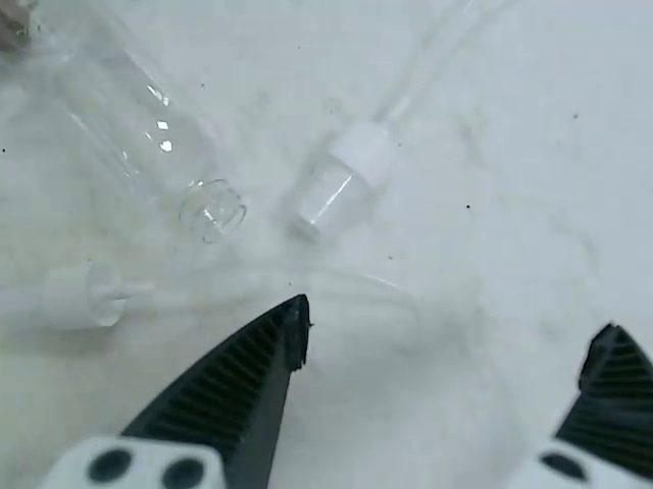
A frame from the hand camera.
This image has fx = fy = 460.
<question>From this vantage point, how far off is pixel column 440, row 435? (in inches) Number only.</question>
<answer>5.9</answer>
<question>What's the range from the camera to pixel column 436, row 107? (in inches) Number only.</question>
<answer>6.9</answer>
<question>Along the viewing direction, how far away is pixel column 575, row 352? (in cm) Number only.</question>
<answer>15.1</answer>
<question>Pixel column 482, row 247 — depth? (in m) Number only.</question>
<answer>0.161</answer>
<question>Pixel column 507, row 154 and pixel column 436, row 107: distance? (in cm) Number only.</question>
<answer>3.2</answer>
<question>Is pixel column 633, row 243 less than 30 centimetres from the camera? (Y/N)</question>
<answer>Y</answer>
